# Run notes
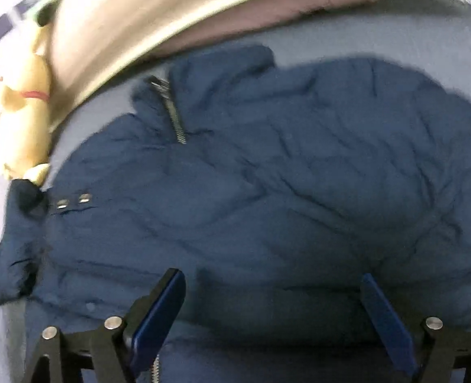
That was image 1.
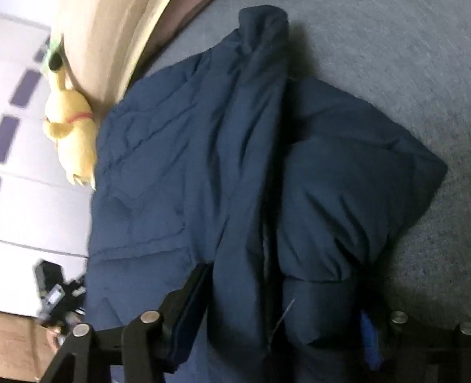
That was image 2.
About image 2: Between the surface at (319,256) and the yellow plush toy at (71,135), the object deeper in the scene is the yellow plush toy at (71,135).
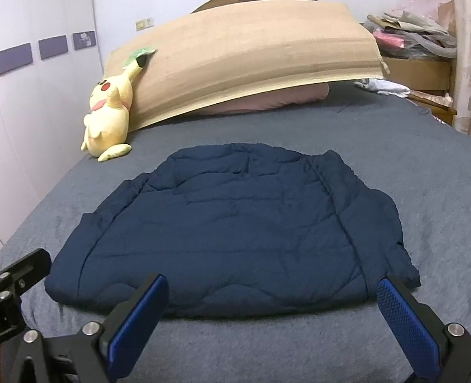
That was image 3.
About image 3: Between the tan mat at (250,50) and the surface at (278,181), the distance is 542 millimetres.
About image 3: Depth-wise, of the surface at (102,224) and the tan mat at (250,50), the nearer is the surface at (102,224).
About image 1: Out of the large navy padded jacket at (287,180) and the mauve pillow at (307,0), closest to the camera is the large navy padded jacket.
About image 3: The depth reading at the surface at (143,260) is 282 millimetres.
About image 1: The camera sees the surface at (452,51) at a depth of 211 millimetres.
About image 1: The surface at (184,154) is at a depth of 222 millimetres.
